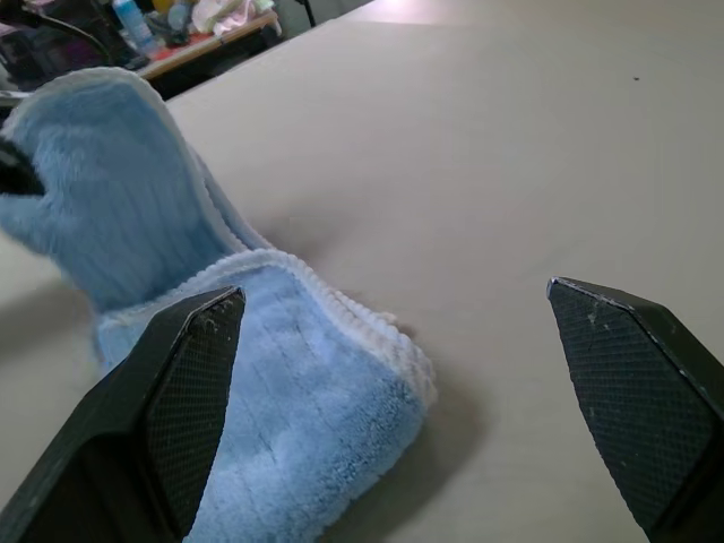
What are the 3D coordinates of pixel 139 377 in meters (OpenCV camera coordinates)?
(-0.030, 0.015, 0.063)

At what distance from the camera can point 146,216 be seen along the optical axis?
0.245m

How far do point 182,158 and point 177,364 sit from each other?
0.206m

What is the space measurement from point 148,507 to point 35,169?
22.9 centimetres

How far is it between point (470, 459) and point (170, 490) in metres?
0.118

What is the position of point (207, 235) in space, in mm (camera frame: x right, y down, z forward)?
(-87, -20, 261)

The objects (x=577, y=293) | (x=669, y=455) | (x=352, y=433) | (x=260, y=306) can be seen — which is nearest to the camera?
(x=669, y=455)

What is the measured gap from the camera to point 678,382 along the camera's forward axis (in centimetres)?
6.3

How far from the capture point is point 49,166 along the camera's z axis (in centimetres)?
22.4

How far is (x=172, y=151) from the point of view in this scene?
9.52 inches

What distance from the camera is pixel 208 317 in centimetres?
8.1

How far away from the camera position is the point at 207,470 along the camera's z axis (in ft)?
0.252

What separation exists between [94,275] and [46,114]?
0.278 ft

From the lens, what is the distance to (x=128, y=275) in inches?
9.86

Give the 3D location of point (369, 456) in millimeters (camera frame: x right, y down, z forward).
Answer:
(4, 59, 141)

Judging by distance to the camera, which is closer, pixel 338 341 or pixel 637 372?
pixel 637 372

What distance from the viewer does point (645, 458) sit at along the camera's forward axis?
6.9 cm

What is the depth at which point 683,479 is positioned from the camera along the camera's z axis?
6.2cm

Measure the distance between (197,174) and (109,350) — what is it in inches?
4.10

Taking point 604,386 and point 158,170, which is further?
point 158,170

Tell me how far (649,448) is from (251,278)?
182 millimetres

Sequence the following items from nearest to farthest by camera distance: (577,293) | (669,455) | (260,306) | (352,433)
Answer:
(669,455)
(577,293)
(352,433)
(260,306)

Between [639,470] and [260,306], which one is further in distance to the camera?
[260,306]
